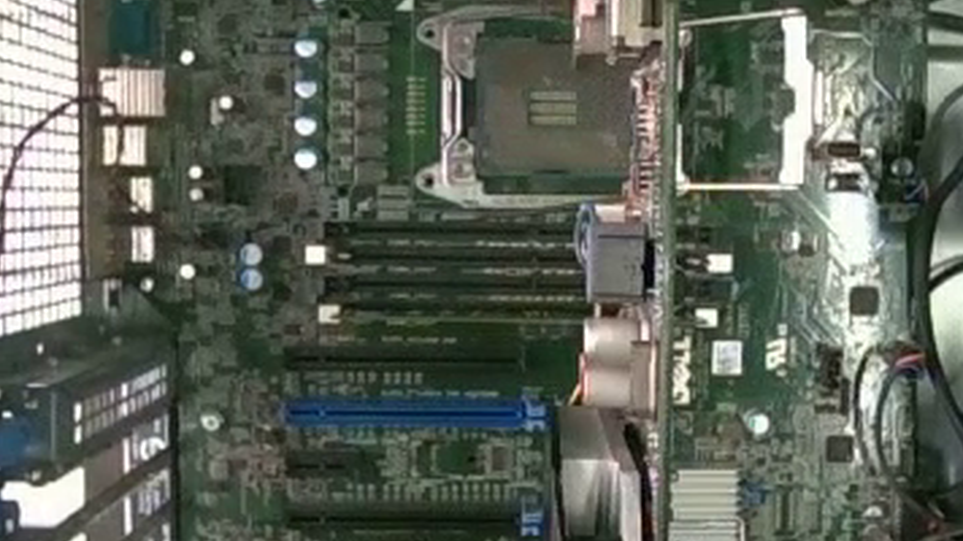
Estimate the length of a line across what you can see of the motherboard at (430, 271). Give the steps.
Real size ≈ 29.0 cm
Edges: (134, 281), (902, 257)
Size in pixels = √((902 − 134)² + (281 − 257)²) = 768 px
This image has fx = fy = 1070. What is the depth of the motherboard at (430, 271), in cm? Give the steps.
Depth = focal length × real size / size in pixels = 1070 × 29.0 / 768 = 40.4 cm
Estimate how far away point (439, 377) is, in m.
0.406
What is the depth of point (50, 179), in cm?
33.5
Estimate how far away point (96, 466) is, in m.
0.333
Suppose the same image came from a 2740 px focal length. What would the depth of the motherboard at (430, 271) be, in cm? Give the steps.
Depth = focal length × real size / size in pixels = 2740 × 29.0 / 768 = 103.5 cm
